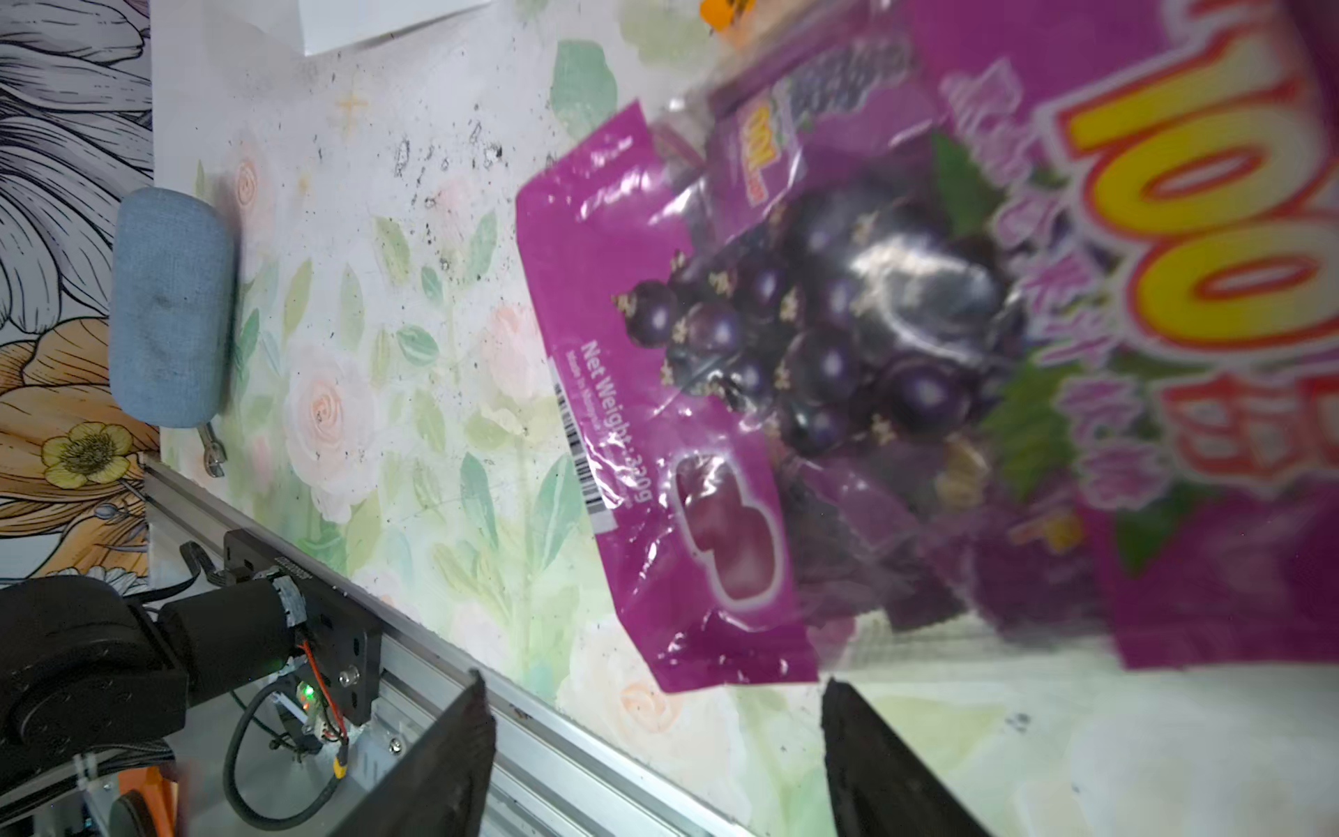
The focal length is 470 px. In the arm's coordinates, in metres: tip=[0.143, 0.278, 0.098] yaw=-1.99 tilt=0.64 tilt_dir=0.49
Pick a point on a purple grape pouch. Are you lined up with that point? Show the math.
Purple grape pouch: pixel (1090, 152)
Spot straight below the gripper: (713, 640)
Offset right in the image ≈ 0.067 m
Offset up in the image ≈ 0.096 m
Image right, in the arm's axes = (cos(yaw), sin(yaw)) = (cos(-1.99), sin(-1.99)) = (-0.407, -0.913)
Image up, in the arm's axes = (-sin(yaw), cos(yaw)) = (0.913, -0.407)
Move = offset right × image right + offset up × image up = 0.067 × (-0.407, -0.913) + 0.096 × (0.913, -0.407) = (0.060, -0.100) m
Target = tip + move = (0.143, 0.278) + (0.060, -0.100) = (0.203, 0.178) m
Length of the move = √(0.060² + (-0.100)²) = 0.117 m
Lined up (within 0.02 m)? 0.117 ≥ 0.02, so no
